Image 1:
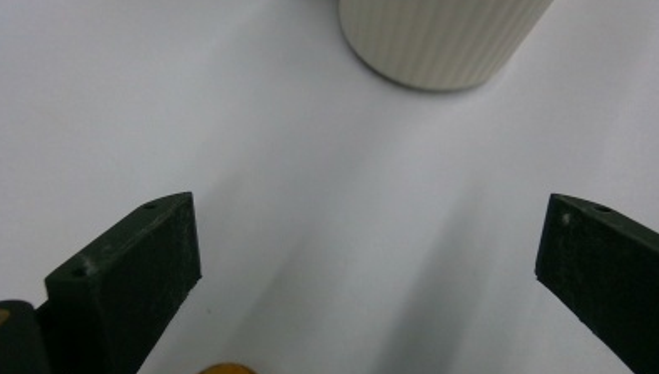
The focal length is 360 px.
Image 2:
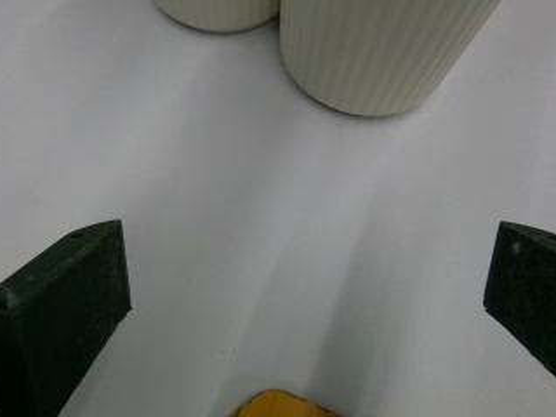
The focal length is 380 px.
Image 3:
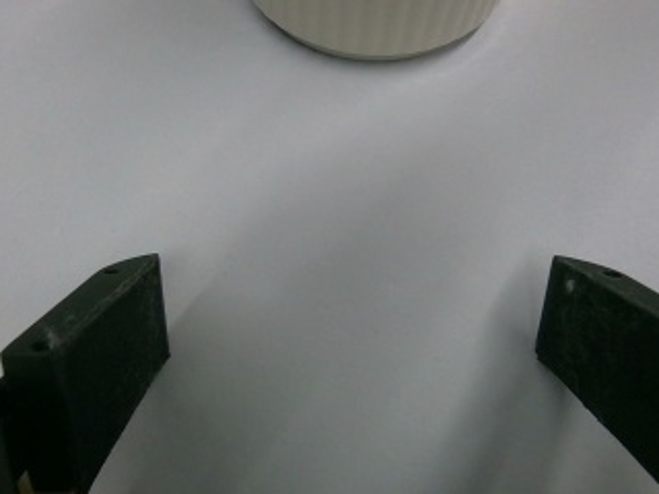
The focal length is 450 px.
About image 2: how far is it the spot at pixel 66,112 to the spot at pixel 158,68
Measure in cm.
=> 4.9
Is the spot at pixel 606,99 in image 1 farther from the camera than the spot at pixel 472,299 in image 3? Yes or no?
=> Yes.
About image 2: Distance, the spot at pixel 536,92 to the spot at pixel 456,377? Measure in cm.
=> 15.2
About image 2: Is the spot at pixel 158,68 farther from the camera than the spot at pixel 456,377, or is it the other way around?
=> spot at pixel 158,68
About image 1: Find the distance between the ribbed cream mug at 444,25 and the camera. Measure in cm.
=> 12.6
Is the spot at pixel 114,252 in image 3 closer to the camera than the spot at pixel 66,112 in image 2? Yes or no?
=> Yes.
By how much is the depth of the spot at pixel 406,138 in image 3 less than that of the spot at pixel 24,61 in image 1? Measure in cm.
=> 3.6
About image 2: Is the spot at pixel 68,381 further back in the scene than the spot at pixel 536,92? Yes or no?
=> No.
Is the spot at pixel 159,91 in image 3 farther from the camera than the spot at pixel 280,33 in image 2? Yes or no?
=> No.
